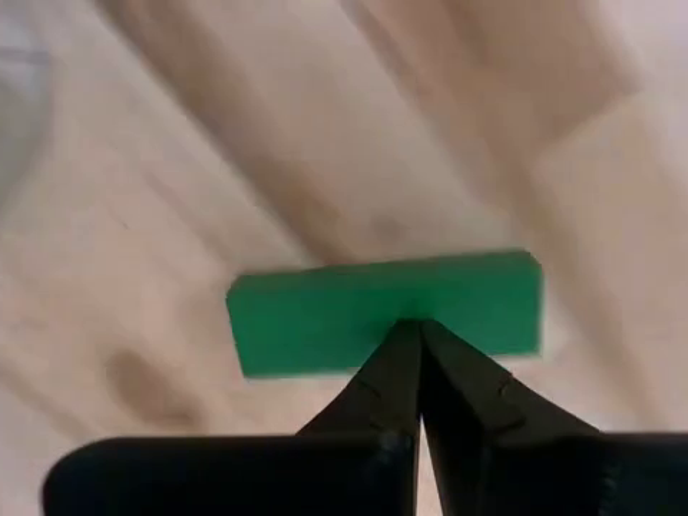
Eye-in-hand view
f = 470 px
Input: Tell me the distance from the viewpoint to pixel (x=55, y=351). (Unit: centimeters) Use a full sentence.
Output: The estimated depth of pixel (x=55, y=351) from the camera is 14.2 cm.
Input: So is pixel (x=470, y=192) further from the camera than 5 cm, would you say?
Output: Yes.
Input: how far away is pixel (x=69, y=377) from the camera in this shot
(Unit: centimeters) Use a full sentence.
Output: Relative to the camera, pixel (x=69, y=377) sits at a depth of 14.5 cm.
Input: Which is nearer to the camera, would you say: pixel (x=277, y=414) or pixel (x=584, y=208)? Use a full sentence.
Output: In the depth comparison of pixel (x=277, y=414) and pixel (x=584, y=208), the closer one is pixel (x=584, y=208).
Input: Report the point-to-point distance between pixel (x=584, y=208) and pixel (x=69, y=377). (Unit: centimeters) Use a full sentence.
Output: The vector from pixel (x=584, y=208) to pixel (x=69, y=377) has a length of 15.5 cm.
